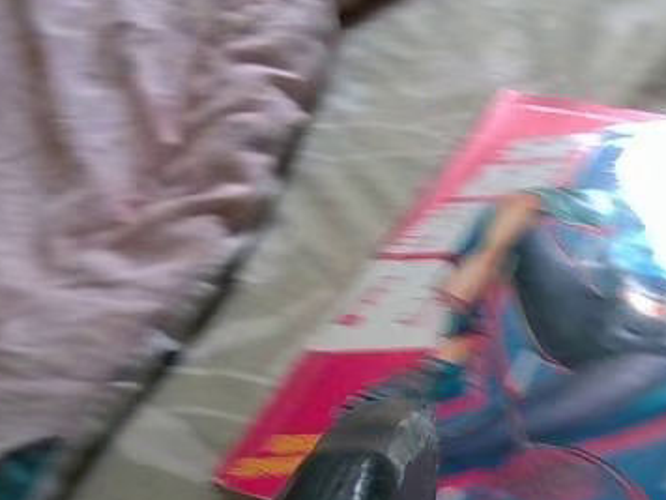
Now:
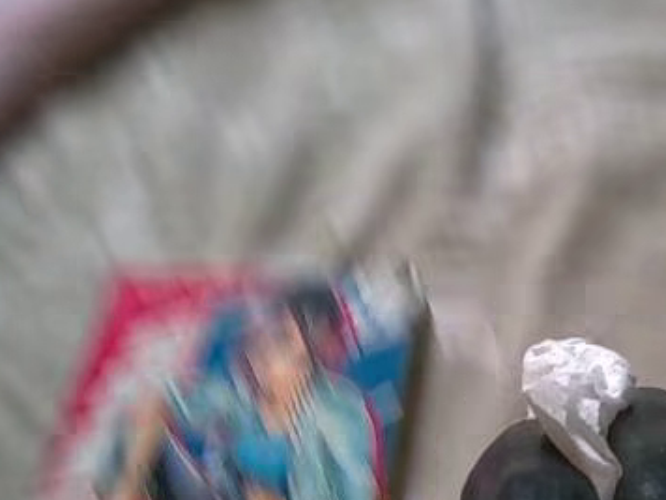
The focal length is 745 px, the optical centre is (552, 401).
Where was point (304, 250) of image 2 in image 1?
out of view
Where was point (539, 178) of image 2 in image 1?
out of view
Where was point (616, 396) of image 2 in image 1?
moved
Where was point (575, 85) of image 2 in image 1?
out of view
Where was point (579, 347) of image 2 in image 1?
moved
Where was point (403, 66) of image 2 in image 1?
out of view
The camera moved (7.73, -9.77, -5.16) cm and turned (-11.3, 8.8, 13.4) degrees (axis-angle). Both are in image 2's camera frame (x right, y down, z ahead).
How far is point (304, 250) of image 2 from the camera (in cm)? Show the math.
Match in image 1: out of view, so can't triangulate
Estimated depth ≈ 28.3 cm
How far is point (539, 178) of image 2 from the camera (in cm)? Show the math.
Match in image 1: out of view, so can't triangulate
Estimated depth ≈ 29.2 cm
